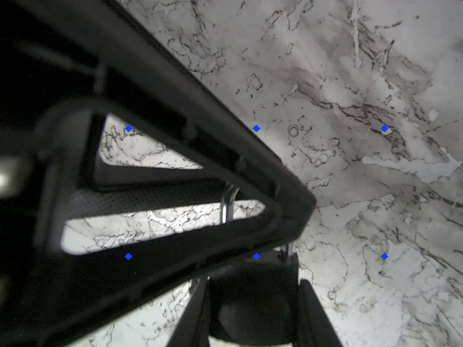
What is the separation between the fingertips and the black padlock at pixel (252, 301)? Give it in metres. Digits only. 0.009
